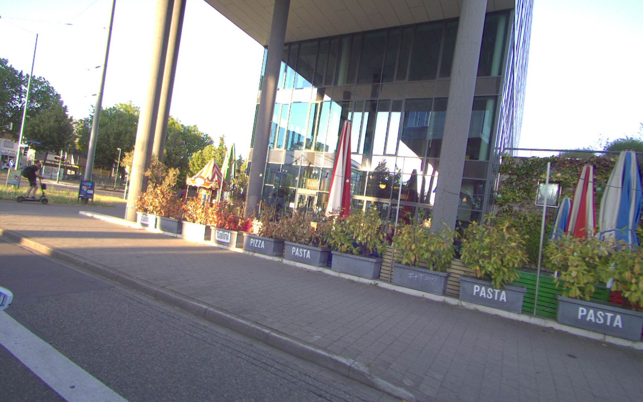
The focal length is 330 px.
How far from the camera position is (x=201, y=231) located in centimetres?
932

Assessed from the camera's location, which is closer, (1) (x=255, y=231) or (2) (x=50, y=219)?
(1) (x=255, y=231)

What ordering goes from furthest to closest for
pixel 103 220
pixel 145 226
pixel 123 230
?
pixel 103 220 → pixel 145 226 → pixel 123 230

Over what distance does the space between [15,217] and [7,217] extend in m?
0.17

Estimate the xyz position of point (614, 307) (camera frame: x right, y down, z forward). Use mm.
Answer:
(4528, 1450, 5139)

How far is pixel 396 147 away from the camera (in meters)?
15.5

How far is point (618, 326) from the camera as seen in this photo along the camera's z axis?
4.80m

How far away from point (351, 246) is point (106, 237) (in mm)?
6141

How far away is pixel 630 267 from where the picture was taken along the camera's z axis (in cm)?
481

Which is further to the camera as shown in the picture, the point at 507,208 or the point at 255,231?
the point at 507,208

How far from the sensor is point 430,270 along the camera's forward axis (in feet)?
21.6

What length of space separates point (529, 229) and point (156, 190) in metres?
17.8

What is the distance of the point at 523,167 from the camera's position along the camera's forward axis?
17391 millimetres

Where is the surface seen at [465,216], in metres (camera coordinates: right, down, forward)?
(7.43, 0.34, 17.26)

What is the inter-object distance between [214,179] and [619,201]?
1170 centimetres

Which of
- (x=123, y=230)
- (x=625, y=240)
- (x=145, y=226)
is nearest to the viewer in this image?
(x=625, y=240)

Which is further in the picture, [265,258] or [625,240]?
[265,258]

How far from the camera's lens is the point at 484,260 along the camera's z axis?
18.7 feet

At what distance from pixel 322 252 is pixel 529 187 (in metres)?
14.7

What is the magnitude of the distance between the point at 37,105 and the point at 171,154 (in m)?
21.3

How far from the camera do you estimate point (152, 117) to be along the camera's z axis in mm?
12502

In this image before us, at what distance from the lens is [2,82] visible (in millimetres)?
51452

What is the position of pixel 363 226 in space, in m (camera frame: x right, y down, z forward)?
(0.86, 0.33, 6.92)
